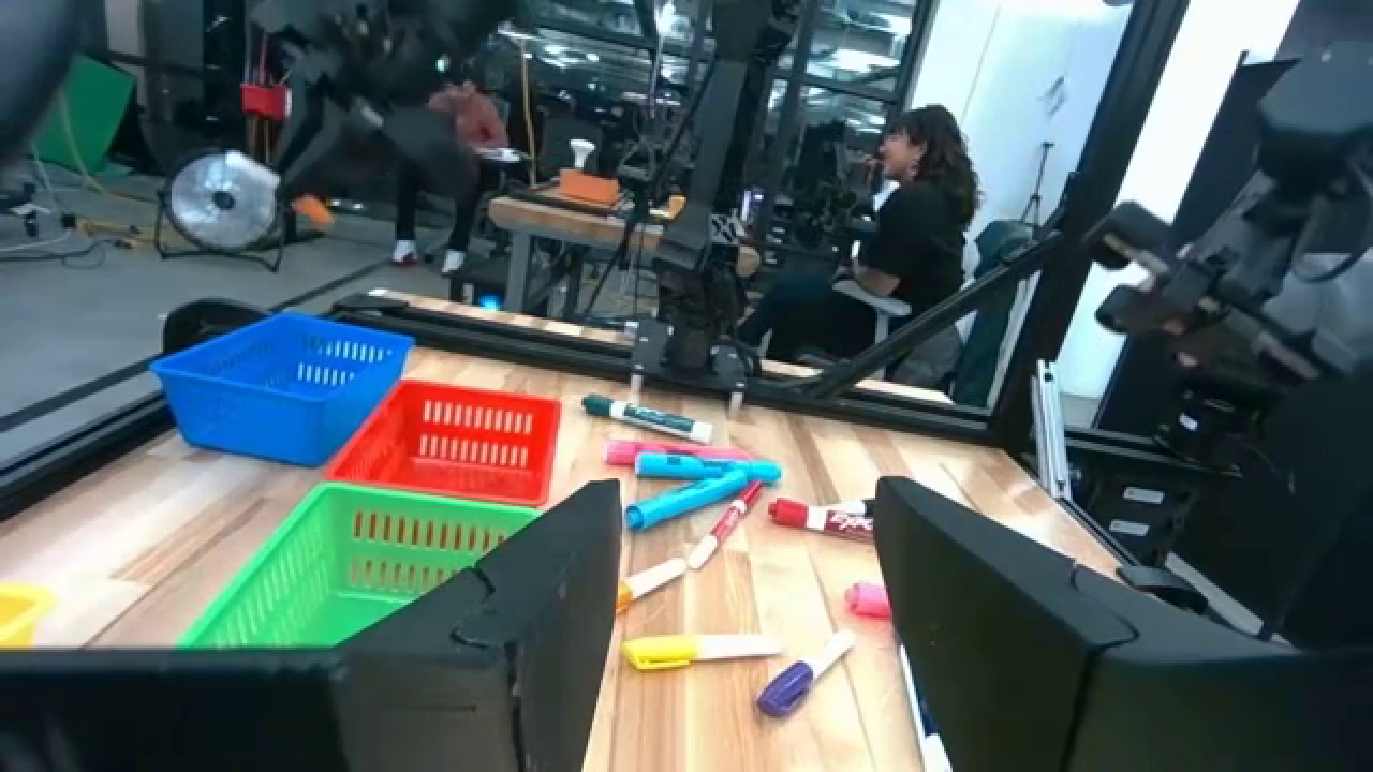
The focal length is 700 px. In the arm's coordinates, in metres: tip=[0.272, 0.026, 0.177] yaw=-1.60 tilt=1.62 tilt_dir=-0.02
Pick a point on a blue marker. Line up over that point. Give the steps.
Blue marker: at (655, 511)
Going straight down, the gripper lands: below the image
Offset right in the image ≈ -0.013 m
Offset up in the image ≈ 0.329 m
Image right, in the arm's axes = (cos(yaw), sin(yaw)) = (cos(-1.60), sin(-1.60)) = (-0.029, -1.000)
Image up, in the arm's axes = (-sin(yaw), cos(yaw)) = (1.000, -0.029)
Move = offset right × image right + offset up × image up = -0.013 × (-0.029, -1.000) + 0.329 × (1.000, -0.029) = (0.329, 0.003) m
New position = tip + move = (0.272, 0.026) + (0.329, 0.003) = (0.601, 0.029) m
Distance to move = √(0.329² + 0.003²) = 0.329 m
Lined up before the move (within 0.02 m)? 0.329 ≥ 0.02, so no
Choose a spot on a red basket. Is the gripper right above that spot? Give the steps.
Red basket: at (455, 440)
Going straight down, the gripper lands: below the image
Offset right in the image ≈ -0.162 m
Offset up in the image ≈ 0.369 m
Image right, in the arm's axes = (cos(yaw), sin(yaw)) = (cos(-1.60), sin(-1.60)) = (-0.029, -1.000)
Image up, in the arm's axes = (-sin(yaw), cos(yaw)) = (1.000, -0.029)
Move = offset right × image right + offset up × image up = -0.162 × (-0.029, -1.000) + 0.369 × (1.000, -0.029) = (0.374, 0.151) m
New position = tip + move = (0.272, 0.026) + (0.374, 0.151) = (0.646, 0.177) m
Distance to move = √(0.374² + 0.151²) = 0.403 m
Lined up (within 0.02 m)? 0.403 ≥ 0.02, so no
